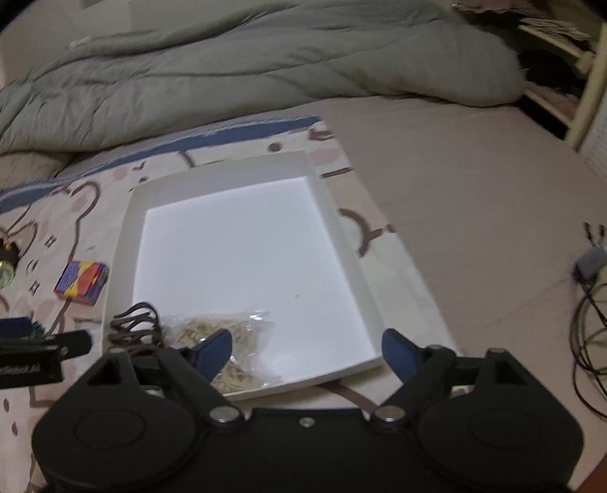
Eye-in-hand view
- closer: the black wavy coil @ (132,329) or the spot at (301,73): black wavy coil @ (132,329)
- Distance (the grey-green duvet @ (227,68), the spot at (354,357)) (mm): 679
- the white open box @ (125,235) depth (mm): 317
